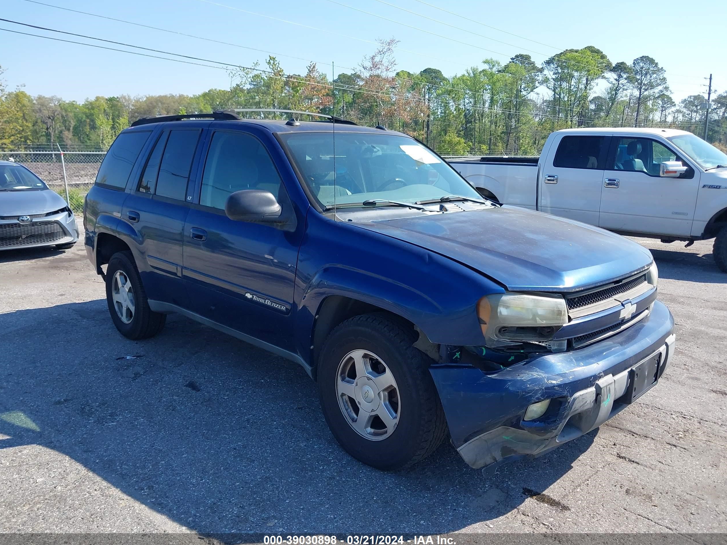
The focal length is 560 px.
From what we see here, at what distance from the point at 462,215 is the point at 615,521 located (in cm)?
194

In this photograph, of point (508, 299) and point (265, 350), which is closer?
point (508, 299)

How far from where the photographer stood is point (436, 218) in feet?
11.6

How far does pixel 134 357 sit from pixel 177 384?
32.1 inches

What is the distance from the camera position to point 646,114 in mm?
55218

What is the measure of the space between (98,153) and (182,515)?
1857 centimetres

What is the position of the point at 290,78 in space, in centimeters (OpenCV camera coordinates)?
(-334, -882, 2562)

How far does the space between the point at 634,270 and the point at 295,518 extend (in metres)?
2.24

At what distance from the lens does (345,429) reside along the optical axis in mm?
3204

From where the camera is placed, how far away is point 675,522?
8.74 ft

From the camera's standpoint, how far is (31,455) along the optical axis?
3.32 m

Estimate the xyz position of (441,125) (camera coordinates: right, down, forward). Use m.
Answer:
(6.76, -12.71, 48.74)

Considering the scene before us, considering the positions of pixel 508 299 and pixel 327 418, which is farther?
pixel 327 418

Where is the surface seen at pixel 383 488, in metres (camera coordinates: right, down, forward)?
(0.10, 1.13, 2.96)

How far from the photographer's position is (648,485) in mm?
2981

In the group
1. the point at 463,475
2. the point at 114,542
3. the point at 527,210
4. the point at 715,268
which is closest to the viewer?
the point at 114,542

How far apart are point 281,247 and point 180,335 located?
2.52 metres

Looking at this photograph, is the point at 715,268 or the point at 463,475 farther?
the point at 715,268

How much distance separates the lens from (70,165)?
2693cm

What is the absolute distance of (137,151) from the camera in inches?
202

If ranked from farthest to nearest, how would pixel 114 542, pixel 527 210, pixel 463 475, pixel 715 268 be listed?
1. pixel 715 268
2. pixel 527 210
3. pixel 463 475
4. pixel 114 542

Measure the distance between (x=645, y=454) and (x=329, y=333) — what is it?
1.97 m

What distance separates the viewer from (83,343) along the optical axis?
5289 millimetres
